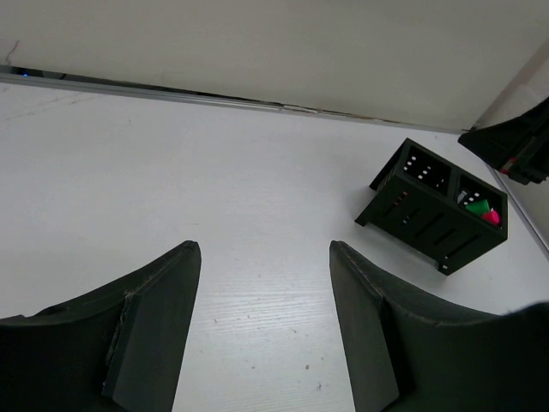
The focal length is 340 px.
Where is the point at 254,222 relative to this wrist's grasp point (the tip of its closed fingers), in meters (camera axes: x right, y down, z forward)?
(-0.029, 0.002, 0.376)

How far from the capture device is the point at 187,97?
2.119ft

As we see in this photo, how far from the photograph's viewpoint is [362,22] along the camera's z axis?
61.3cm

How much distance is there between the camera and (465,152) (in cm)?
81.3

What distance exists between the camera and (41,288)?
387mm

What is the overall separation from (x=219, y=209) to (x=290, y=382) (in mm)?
261

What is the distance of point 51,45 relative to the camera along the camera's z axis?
1.788 feet

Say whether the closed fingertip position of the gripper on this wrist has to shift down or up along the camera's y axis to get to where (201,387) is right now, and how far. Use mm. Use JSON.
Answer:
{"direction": "down", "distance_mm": 184}

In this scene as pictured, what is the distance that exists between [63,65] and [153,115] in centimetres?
17.0

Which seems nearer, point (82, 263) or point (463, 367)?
point (463, 367)

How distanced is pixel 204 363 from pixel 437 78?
2.454ft

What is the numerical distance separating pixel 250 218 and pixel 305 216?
95 millimetres

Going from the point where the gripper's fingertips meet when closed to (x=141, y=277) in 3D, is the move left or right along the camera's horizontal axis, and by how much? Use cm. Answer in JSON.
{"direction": "left", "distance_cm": 3.4}

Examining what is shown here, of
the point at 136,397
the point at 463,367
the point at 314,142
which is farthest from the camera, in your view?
the point at 314,142

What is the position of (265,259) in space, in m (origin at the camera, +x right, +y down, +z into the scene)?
(-0.017, 0.072, 0.494)

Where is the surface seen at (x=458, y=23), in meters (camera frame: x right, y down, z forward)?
(0.355, -0.366, 0.649)

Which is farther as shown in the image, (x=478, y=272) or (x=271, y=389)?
(x=478, y=272)

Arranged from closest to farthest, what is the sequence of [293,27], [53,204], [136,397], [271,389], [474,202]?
[136,397], [271,389], [53,204], [474,202], [293,27]

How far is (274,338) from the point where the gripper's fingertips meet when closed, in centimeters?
32.0

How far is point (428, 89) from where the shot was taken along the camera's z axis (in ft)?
2.54

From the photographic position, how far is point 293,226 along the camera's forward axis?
543 mm

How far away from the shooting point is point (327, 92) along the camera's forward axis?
2.387 feet

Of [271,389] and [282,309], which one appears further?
[282,309]

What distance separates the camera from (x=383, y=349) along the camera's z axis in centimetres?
7.5

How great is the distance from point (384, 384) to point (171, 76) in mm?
665

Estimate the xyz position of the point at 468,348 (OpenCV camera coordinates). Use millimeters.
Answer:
(28, 20, 48)

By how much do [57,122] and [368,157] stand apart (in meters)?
0.57
